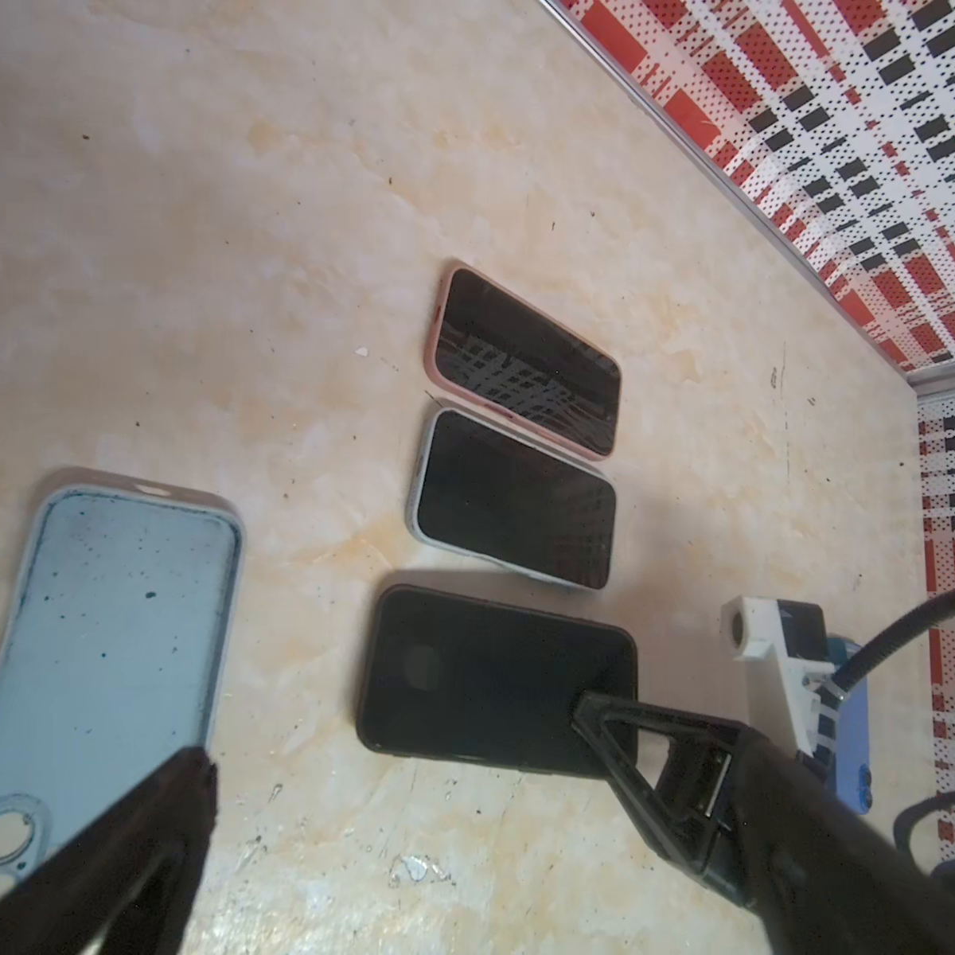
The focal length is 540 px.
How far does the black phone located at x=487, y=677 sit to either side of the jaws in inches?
right 0.4 in
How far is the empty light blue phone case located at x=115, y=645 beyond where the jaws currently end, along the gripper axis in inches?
approximately 3.9 in
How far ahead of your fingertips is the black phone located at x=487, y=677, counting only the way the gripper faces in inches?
approximately 6.2 in
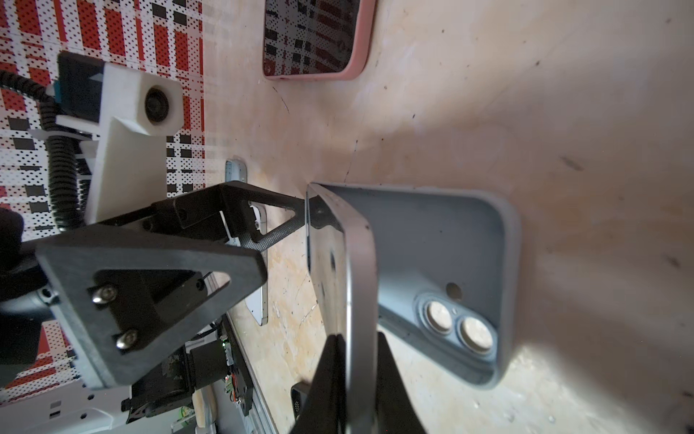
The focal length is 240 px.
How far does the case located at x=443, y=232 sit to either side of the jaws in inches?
right 1.8 in
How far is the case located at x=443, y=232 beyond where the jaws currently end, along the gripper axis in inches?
approximately 1.4 in
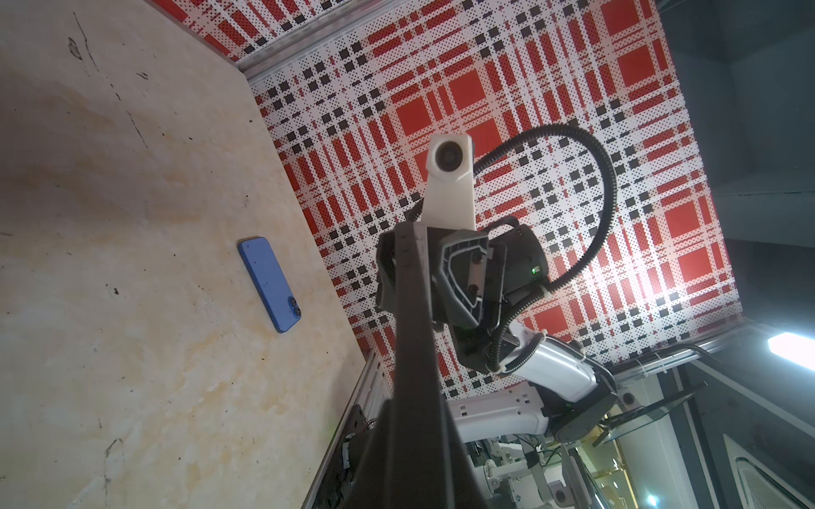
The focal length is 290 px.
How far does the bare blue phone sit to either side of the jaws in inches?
left 8.8 in
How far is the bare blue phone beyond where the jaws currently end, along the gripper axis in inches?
approximately 12.9 in
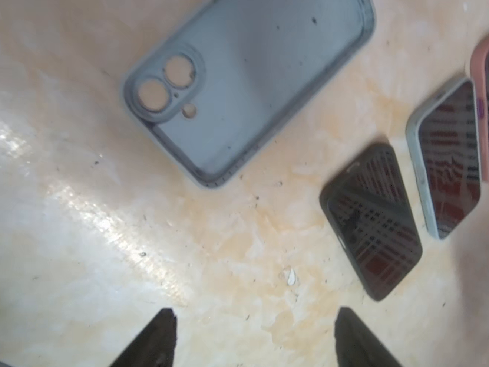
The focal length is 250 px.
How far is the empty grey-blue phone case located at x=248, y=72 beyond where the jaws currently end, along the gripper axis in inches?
approximately 3.6 in
